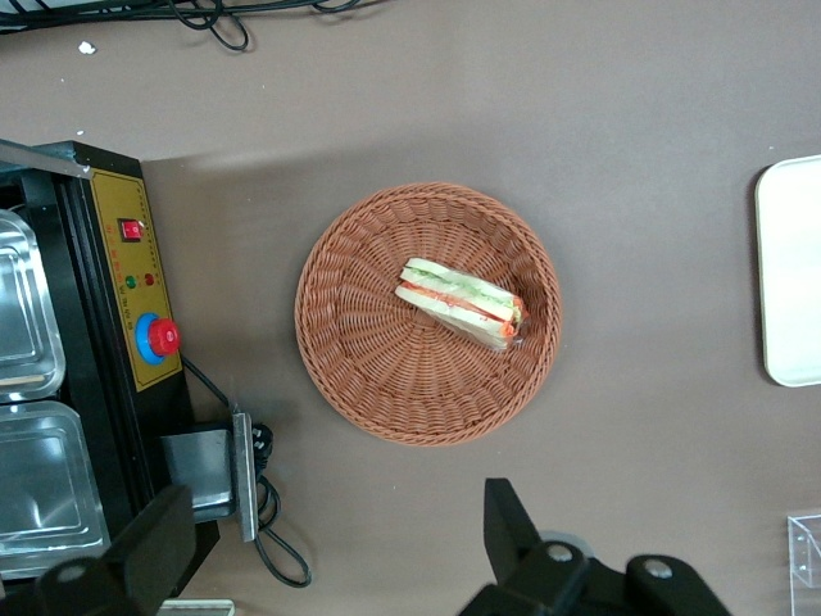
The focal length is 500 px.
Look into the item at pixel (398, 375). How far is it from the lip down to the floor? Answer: 4.4 cm.
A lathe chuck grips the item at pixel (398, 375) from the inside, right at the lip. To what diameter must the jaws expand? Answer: 27.5 cm.
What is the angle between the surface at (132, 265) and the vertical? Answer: 2 degrees.
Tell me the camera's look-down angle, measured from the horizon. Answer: 82 degrees.
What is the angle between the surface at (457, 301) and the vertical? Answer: 45 degrees.
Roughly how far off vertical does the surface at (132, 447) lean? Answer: 47 degrees.
